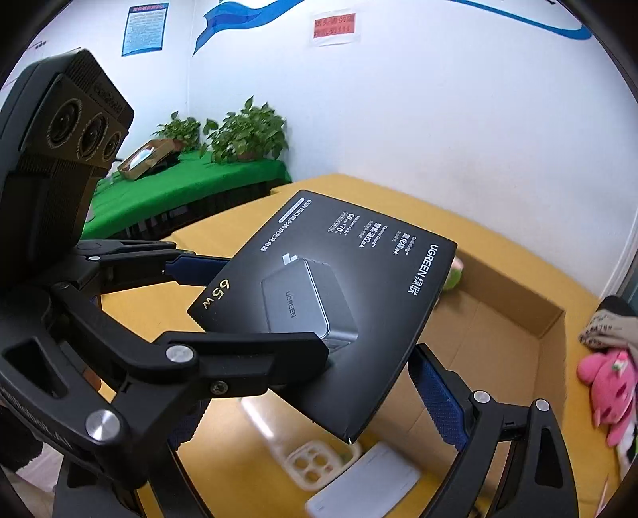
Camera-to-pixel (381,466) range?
0.182 meters
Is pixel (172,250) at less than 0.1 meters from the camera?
no
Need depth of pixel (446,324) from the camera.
0.361 meters
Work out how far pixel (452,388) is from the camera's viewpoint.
0.073 meters
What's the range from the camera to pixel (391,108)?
0.758 meters
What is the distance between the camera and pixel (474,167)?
0.672 meters
